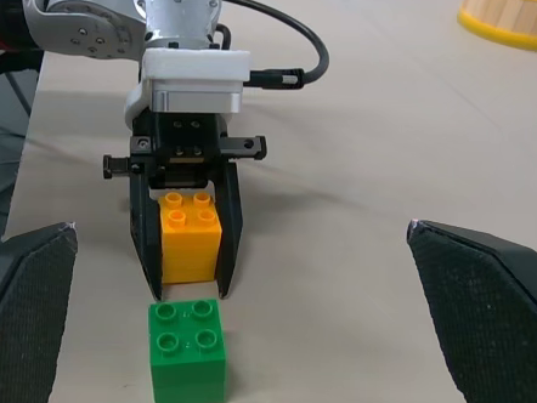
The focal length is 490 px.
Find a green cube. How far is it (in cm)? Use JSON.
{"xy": [186, 333], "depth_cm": 19.3}
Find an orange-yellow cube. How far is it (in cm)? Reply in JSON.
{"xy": [192, 230], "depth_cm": 23.9}
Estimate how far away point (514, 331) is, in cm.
7.0
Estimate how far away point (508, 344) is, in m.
0.071
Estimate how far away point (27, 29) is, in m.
0.298
